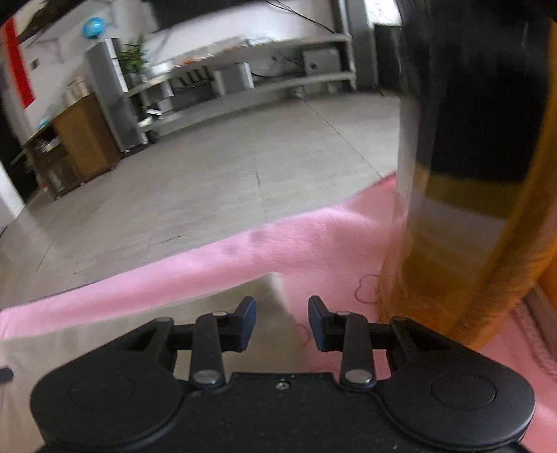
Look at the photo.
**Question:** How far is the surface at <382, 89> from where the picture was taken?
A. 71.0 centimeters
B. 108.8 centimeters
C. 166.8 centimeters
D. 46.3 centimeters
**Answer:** C

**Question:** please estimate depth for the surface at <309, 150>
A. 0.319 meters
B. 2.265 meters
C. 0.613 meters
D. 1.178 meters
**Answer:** D

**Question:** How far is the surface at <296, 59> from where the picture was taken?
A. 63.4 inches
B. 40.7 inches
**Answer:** A

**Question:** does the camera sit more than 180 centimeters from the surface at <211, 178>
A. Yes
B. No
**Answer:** B

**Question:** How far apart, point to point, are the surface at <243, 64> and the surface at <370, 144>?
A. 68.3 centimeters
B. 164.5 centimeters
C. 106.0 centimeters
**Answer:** C

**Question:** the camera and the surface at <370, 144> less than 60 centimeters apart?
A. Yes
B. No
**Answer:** B

